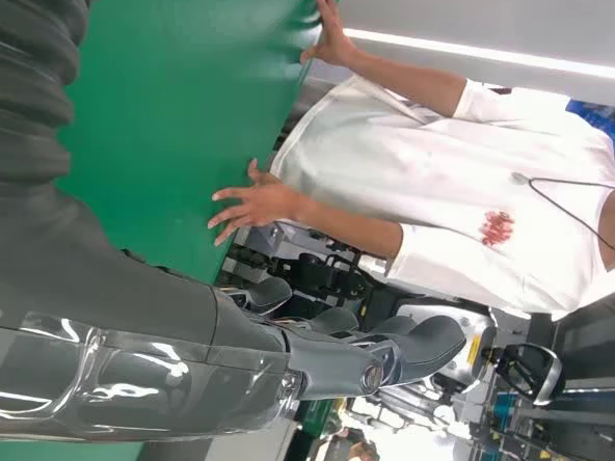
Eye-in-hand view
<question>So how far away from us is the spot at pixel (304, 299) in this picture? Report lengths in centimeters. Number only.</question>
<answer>235.5</answer>
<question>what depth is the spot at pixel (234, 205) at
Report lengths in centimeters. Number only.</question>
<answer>90.5</answer>
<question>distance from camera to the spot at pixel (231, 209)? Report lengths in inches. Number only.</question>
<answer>34.2</answer>
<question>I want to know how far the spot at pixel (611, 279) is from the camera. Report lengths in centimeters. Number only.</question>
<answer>94.7</answer>
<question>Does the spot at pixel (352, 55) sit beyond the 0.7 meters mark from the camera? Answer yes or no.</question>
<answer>yes</answer>
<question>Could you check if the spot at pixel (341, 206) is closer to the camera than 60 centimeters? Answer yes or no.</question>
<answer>no</answer>
